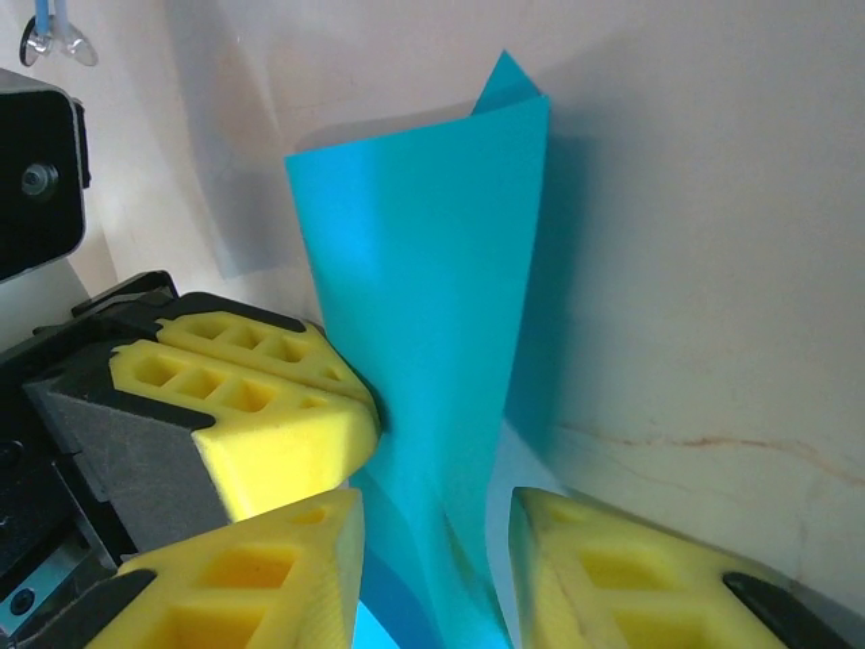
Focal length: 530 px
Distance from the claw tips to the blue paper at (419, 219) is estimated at 5.3 centimeters.
